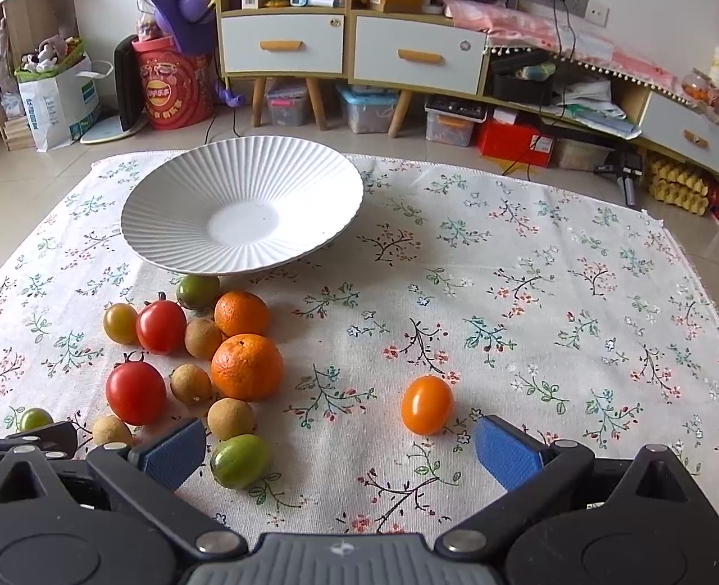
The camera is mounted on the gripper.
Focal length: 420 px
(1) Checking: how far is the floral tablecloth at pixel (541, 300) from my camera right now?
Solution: 31.6 cm
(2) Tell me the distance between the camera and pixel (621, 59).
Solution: 91.9 cm
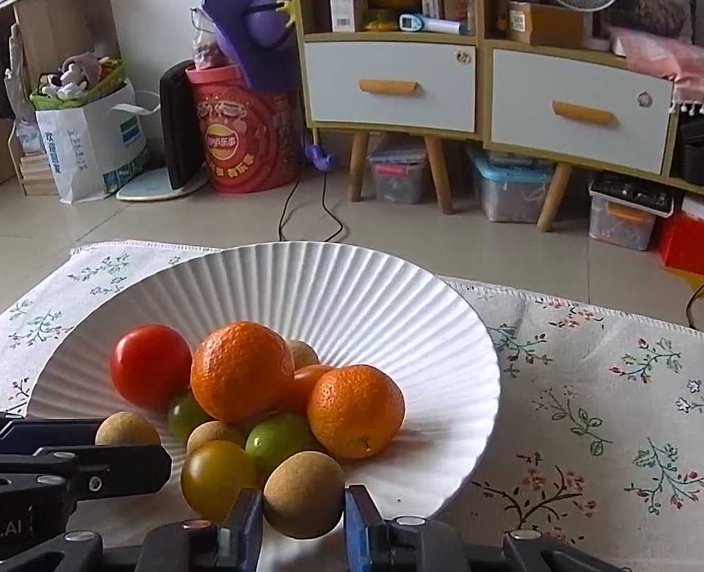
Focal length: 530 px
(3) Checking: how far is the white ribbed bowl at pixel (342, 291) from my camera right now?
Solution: 28.0 cm
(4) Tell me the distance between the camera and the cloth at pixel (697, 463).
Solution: 20.7 cm
